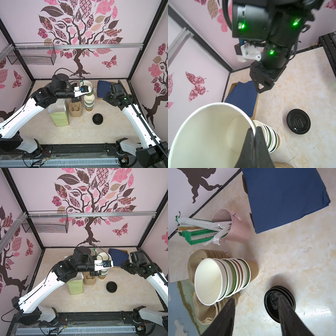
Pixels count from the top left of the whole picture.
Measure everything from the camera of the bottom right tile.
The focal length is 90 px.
- How far to the side of the end effector does the black lids at (271,306) lie?
- 0.045 m right
- Distance from the jaw tips to the black lids at (271,306) along the approach axis?
- about 0.132 m
